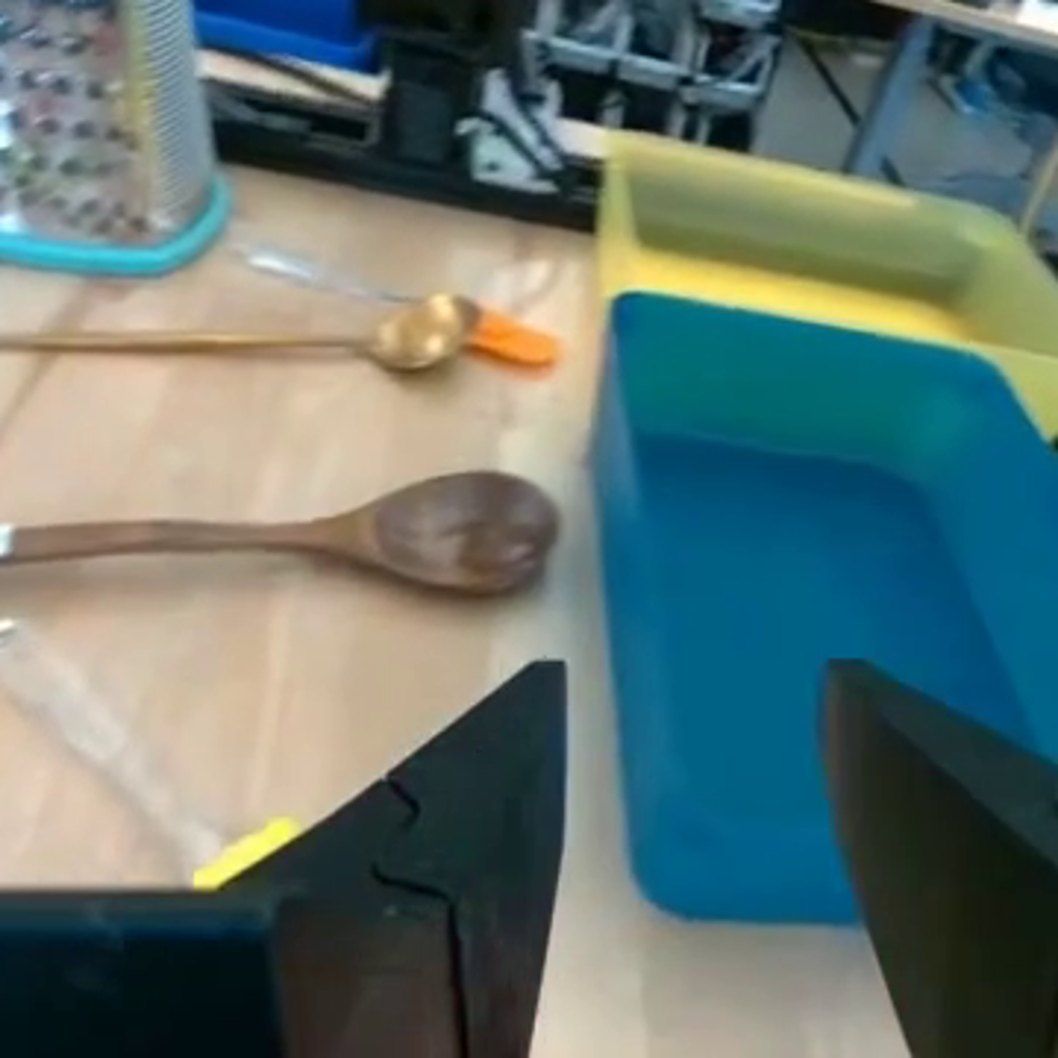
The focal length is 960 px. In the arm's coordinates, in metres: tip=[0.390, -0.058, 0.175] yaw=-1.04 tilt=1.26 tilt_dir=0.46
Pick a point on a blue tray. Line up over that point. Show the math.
Blue tray: at (830, 589)
Going straight down, the gripper lands: below the picture
Offset right in the picture ≈ 0.123 m
Offset up in the picture ≈ 0.223 m
Picture right, in the arm's axes = (cos(yaw), sin(yaw)) = (cos(-1.04), sin(-1.04)) = (0.506, -0.862)
Picture up, in the arm's axes = (-sin(yaw), cos(yaw)) = (0.862, 0.506)
Move = offset right × picture right + offset up × picture up = 0.123 × (0.506, -0.862) + 0.223 × (0.862, 0.506) = (0.254, 0.007) m
Target = tip + move = (0.390, -0.058) + (0.254, 0.007) = (0.644, -0.051) m
Length of the move = √(0.254² + 0.007²) = 0.254 m
Lined up already (within 0.02 m)? 0.254 ≥ 0.02, so no
